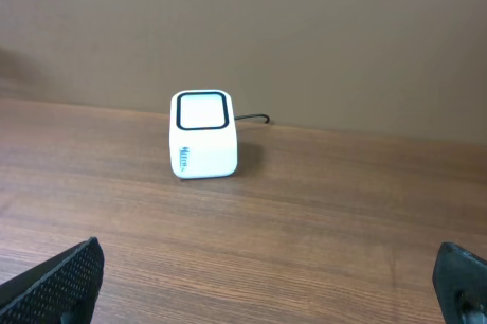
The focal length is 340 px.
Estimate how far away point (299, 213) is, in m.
0.413
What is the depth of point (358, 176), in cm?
49.2
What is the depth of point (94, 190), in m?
0.440
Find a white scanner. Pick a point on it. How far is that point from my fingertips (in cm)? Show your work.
Where the fingertips would meet: pixel (267, 258), depth ≈ 9.5 cm
White scanner: pixel (202, 133), depth ≈ 45.8 cm
Ahead = object depth − fingertip depth = 45.8 − 9.5 = 36.3 cm
Right of the fingertips ≈ -8.8 cm
Down from the fingertips ≈ -3.3 cm
Total distance = √(ahead² + right² + down²) = √(36.3² + (-8.8)² + (-3.3)²) = 37.5 cm
